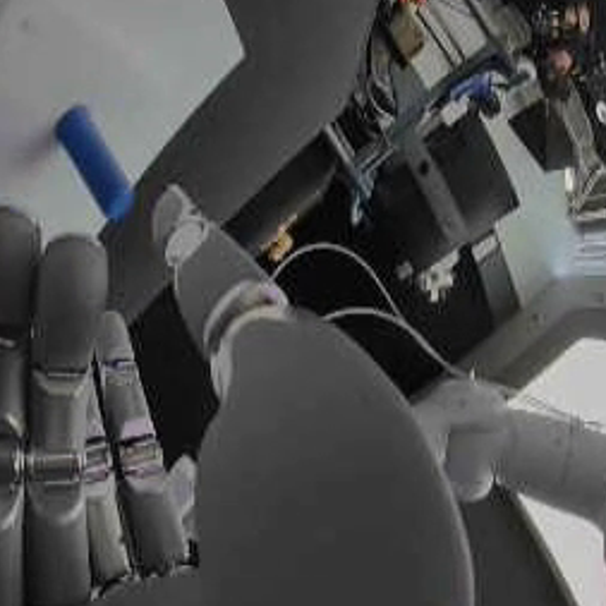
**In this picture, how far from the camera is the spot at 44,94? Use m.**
0.087 meters.

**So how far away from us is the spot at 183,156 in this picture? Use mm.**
253 millimeters.

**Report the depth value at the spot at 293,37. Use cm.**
23.3 centimeters.

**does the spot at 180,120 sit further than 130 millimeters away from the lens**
Yes.

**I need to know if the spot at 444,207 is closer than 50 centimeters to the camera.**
No.

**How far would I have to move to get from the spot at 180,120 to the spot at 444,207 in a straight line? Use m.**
1.071 meters.

